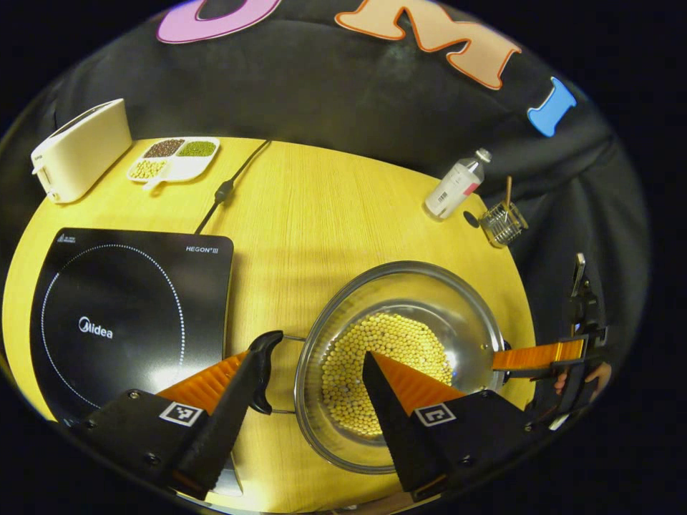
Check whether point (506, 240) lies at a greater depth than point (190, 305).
yep
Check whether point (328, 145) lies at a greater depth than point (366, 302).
yep
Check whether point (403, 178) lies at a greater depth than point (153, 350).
yep
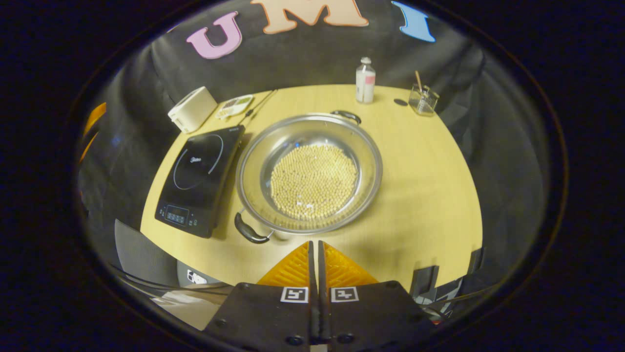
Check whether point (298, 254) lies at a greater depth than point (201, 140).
nope
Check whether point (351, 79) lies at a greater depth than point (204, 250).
yep
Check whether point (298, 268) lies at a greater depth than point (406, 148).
nope
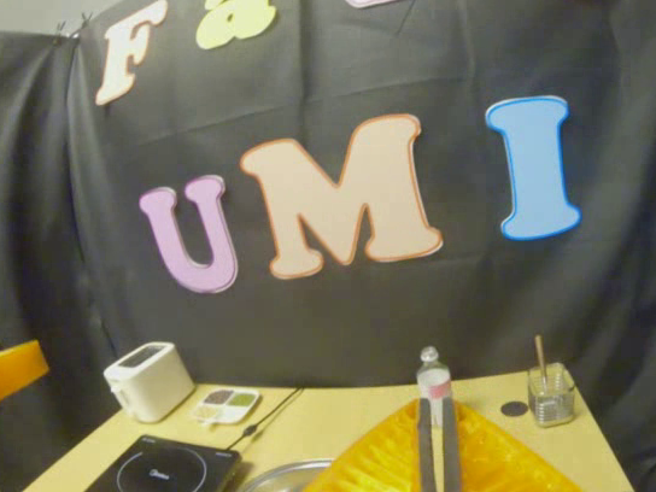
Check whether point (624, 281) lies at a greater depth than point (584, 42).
yep
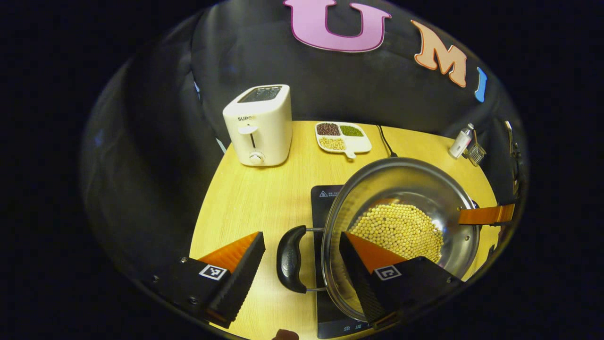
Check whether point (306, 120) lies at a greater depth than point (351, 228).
yep
